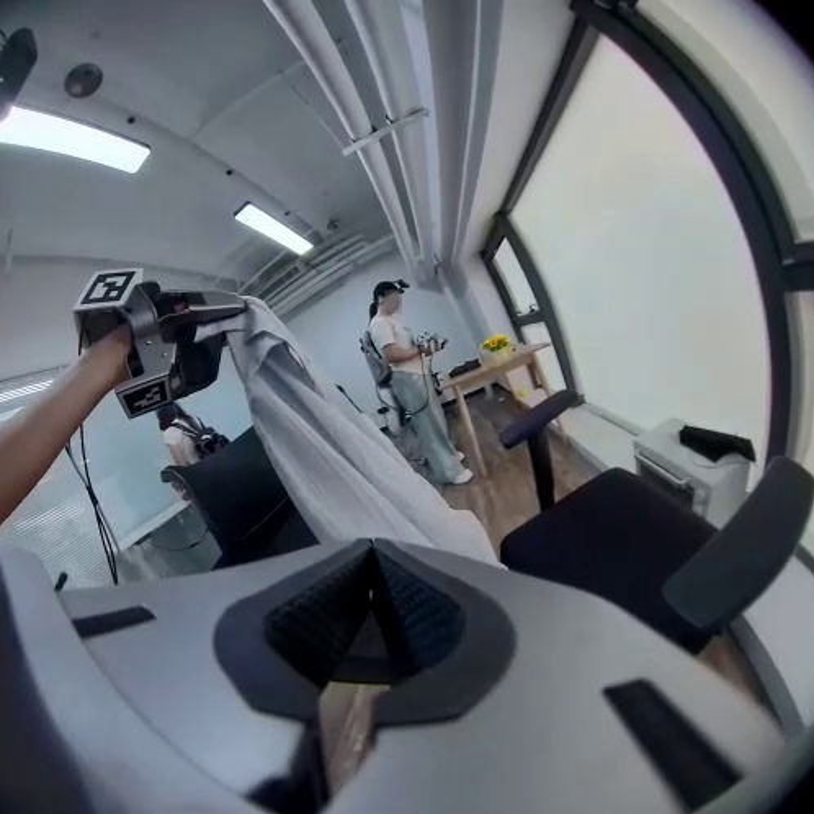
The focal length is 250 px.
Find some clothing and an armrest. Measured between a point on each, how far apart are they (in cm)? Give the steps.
Clothing: at (411, 391), depth: about 173.3 cm
Armrest: at (538, 417), depth: about 55.9 cm
Offset across the image: about 24.9 cm
Depth offset = 173.3 - 55.9 = 117.4 cm
Total distance = sqrt(offset across the image^2 + depth offset^2) = sqrt(24.9^2 + 117.4^2) = 120.0 cm
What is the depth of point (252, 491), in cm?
31.4
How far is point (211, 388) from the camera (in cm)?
278.5
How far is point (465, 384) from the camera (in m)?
1.580
